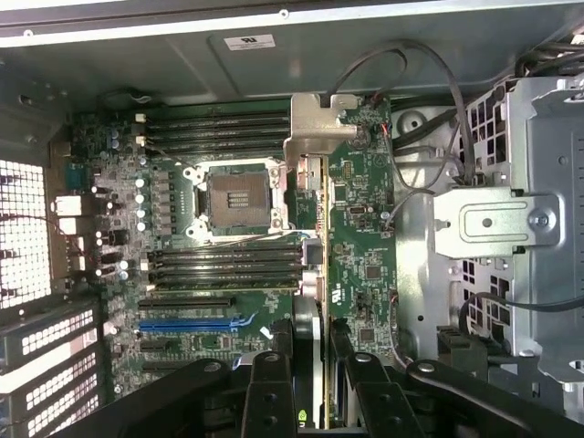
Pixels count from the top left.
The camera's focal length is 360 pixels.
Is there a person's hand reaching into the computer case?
No, only black gripper fingers are reaching in.

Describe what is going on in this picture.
The view looks into an open metal computer case with a green circuit board, memory slots and a square processor socket. Black gripper fingers reach in from the bottom edge and appear to be around a dark, narrow part standing over the board. Dark cables and metal brackets fill the right side of the case.

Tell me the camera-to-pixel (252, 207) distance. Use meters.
It's about 0.337 m away.

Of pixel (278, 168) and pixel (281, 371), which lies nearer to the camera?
I'd say pixel (281, 371).

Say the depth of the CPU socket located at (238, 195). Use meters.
Its depth is about 0.337 m.

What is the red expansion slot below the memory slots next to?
That slot is blue, not red; it's next to black slots.

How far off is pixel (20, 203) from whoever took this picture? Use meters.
Looks like 0.287 m.

